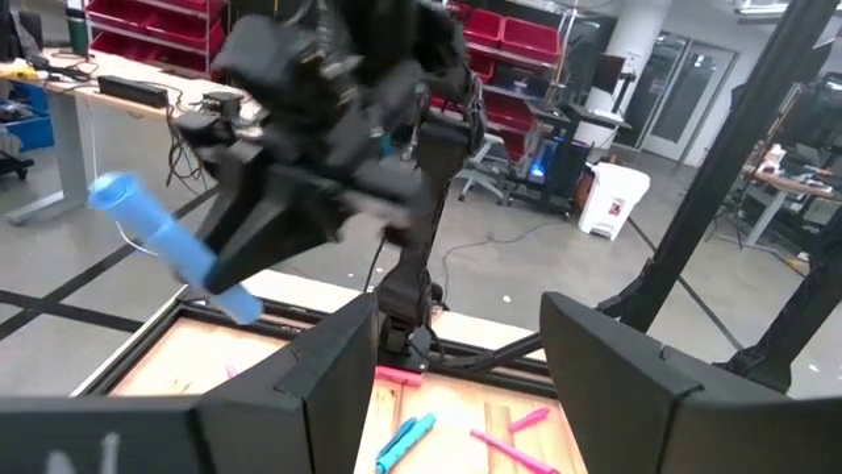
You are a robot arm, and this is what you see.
Query: would 0.1 metres of forward travel leave the gripper short of the blue marker at (121, 196)
True or false?
Result: False.
Query: How much should the hand move up or down, in its own frame, to line up with the blue marker at (121, 196)? Reply in plain English.
Result: That's 0.013 metres up, gripper frame.
Query: I'm aiming for the blue marker at (121, 196): left or right from here? Reply in plain English.
Result: It's left for the blue marker at (121, 196).
